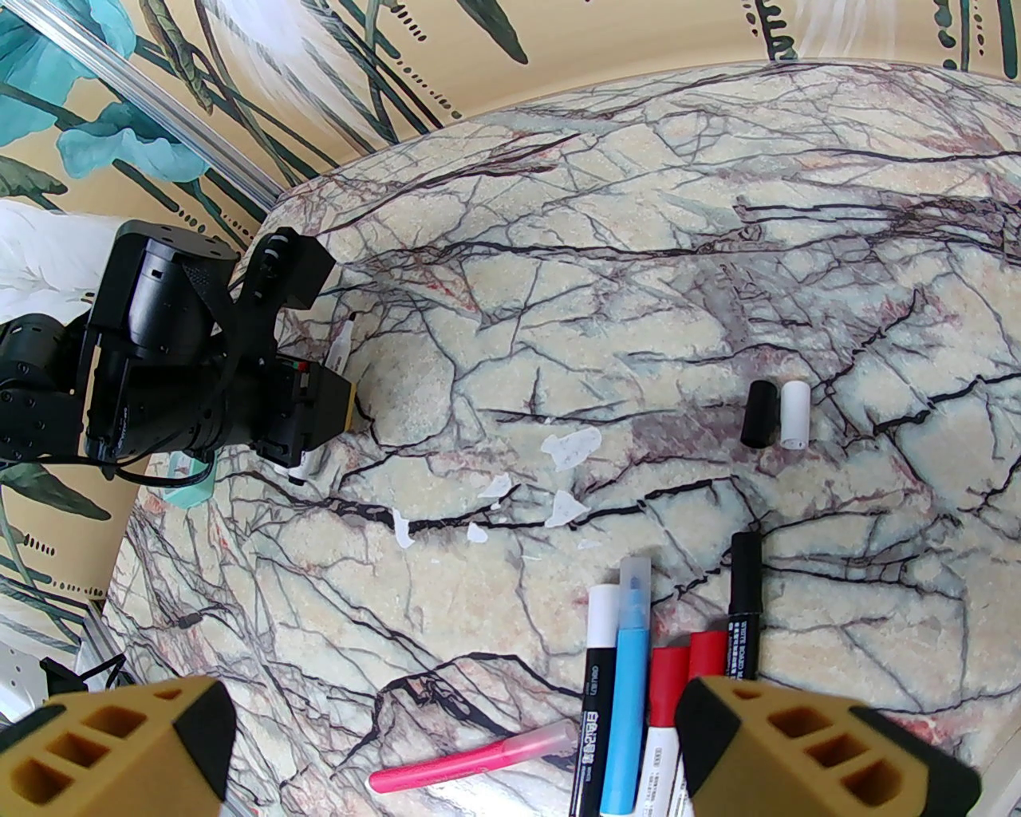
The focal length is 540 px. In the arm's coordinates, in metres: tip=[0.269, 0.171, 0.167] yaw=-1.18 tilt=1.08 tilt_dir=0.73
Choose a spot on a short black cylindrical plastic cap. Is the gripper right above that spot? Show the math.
Short black cylindrical plastic cap: at (759, 413)
Where the gripper would land: (663, 665)
Offset right in the image ≈ 0.067 m
Offset up in the image ≈ 0.109 m
Image right, in the arm's axes = (cos(yaw), sin(yaw)) = (cos(-1.18), sin(-1.18)) = (0.381, -0.925)
Image up, in the arm's axes = (-sin(yaw), cos(yaw)) = (0.925, 0.381)
Move = offset right * image right + offset up * image up = 0.067 * (0.381, -0.925) + 0.109 * (0.925, 0.381) = (0.126, -0.020) m
Goal = tip + move = (0.269, 0.171) + (0.126, -0.020) = (0.395, 0.151) m
Distance to move = sqrt(0.126^2 + (-0.020)^2) = 0.128 m
Lined up (within 0.02 m)? 0.128 >= 0.02, so no
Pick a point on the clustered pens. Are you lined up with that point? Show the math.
Clustered pens: at (631, 678)
Where the gripper would land: (663, 665)
Offset right in the image ≈ -0.012 m
Offset up in the image ≈ -0.004 m
Image right, in the arm's axes = (cos(yaw), sin(yaw)) = (cos(-1.18), sin(-1.18)) = (0.381, -0.925)
Image up, in the arm's axes = (-sin(yaw), cos(yaw)) = (0.925, 0.381)
Move = offset right * image right + offset up * image up = -0.012 * (0.381, -0.925) + (-0.004) * (0.925, 0.381) = (-0.008, 0.010) m
Goal = tip + move = (0.269, 0.171) + (-0.008, 0.010) = (0.261, 0.181) m
Distance to move = sqrt((-0.008)^2 + 0.010^2) = 0.013 m
Lined up (within 0.02 m)? 0.013 < 0.02, so yes
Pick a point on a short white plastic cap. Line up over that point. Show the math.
Short white plastic cap: at (794, 416)
Where the gripper would land: (663, 665)
Offset right in the image ≈ 0.084 m
Offset up in the image ≈ 0.102 m
Image right, in the arm's axes = (cos(yaw), sin(yaw)) = (cos(-1.18), sin(-1.18)) = (0.381, -0.925)
Image up, in the arm's axes = (-sin(yaw), cos(yaw)) = (0.925, 0.381)
Move = offset right * image right + offset up * image up = 0.084 * (0.381, -0.925) + 0.102 * (0.925, 0.381) = (0.126, -0.039) m
Goal = tip + move = (0.269, 0.171) + (0.126, -0.039) = (0.395, 0.132) m
Distance to move = sqrt(0.126^2 + (-0.039)^2) = 0.132 m
Lined up already (within 0.02 m)? 0.132 >= 0.02, so no
